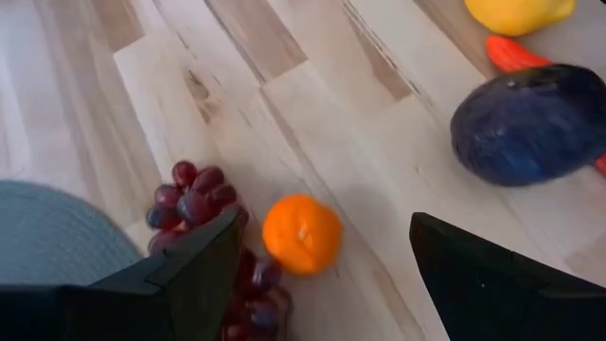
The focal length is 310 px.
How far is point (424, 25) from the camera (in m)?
0.211
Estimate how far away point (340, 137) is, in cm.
19.8
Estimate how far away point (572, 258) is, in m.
0.161
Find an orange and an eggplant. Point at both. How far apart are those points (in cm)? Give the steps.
Orange: at (301, 225), depth ≈ 15.8 cm
Eggplant: at (528, 121), depth ≈ 13.3 cm
Difference in the image plane ≈ 11.1 cm
Depth difference = 15.8 − 13.3 = 2.5 cm
Straight-line distance = √(difference in the image plane² + depth difference²) = √(11.1² + 2.5²) = 11.4 cm
